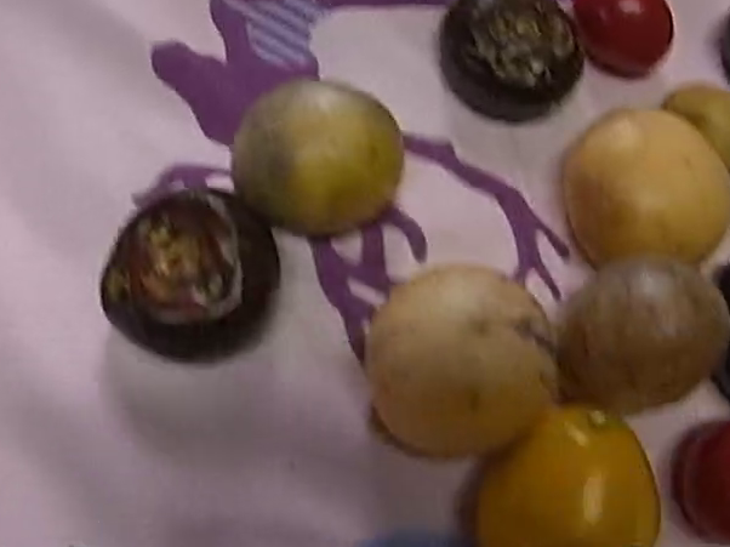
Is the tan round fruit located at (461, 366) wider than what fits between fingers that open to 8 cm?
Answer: no
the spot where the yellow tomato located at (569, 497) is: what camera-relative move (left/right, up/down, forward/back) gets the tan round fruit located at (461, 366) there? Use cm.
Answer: right by 2.0, down by 2.5, back by 0.7
